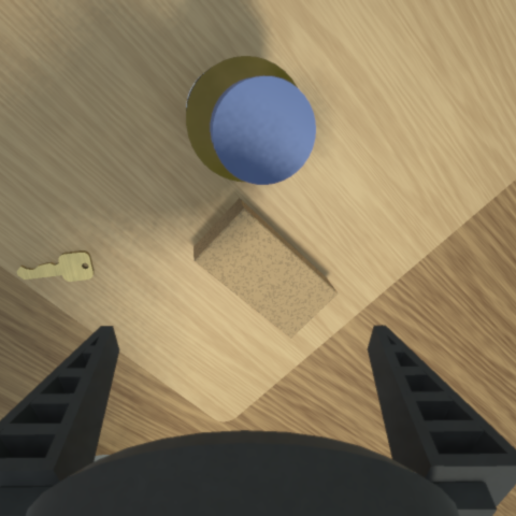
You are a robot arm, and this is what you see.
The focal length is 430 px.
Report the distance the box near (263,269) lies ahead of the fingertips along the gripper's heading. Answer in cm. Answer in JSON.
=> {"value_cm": 11.4}
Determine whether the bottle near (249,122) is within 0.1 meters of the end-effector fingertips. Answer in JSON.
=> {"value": true}
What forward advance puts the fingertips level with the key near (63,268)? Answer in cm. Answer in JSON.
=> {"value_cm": 12.0}
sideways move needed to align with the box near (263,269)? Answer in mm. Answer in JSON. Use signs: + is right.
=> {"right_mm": 11}
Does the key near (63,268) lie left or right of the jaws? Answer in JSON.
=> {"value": "left"}
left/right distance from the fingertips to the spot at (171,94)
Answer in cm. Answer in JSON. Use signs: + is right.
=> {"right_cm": -4.0}
